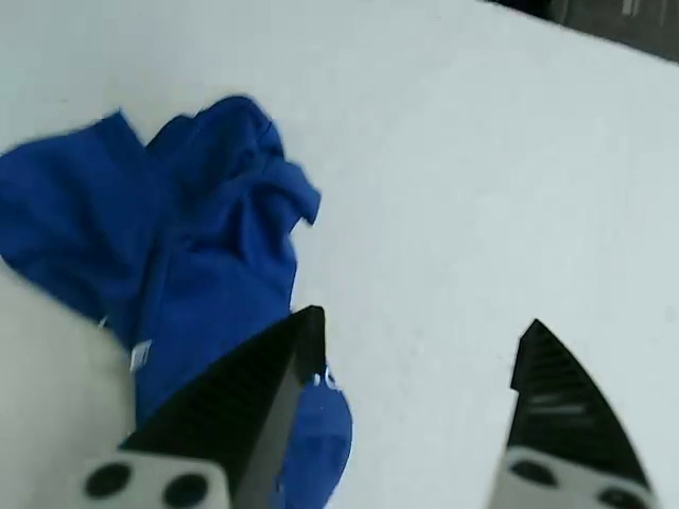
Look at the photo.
Find the depth of the point at [529, 97]. Report lengths in mm. A rough figure will do. Format: JSON
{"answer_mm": 330}

What is the depth value of the point at [617, 244]? Report lengths in mm. A rough figure will do. Format: JSON
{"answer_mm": 319}

150 millimeters: is the point at [134, 85] farther than that from the camera? Format: JSON
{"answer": true}

What's the length of the vector from the point at [617, 244] to the point at [16, 257]? Report lengths in mm. A rough figure will do. Format: JSON
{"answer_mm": 389}

Tell me how far into the scene the point at [143, 329] sits, measured from the camera. Report lengths in mm. A rough figure will do. Format: JSON
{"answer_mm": 295}

How far is the point at [189, 265] from the point at [529, 97]? Report lengths in mm. A rough figure will do. Format: JSON
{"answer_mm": 253}

does the point at [16, 257] exceed 570 millimeters in distance from the camera
Format: JSON
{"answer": false}

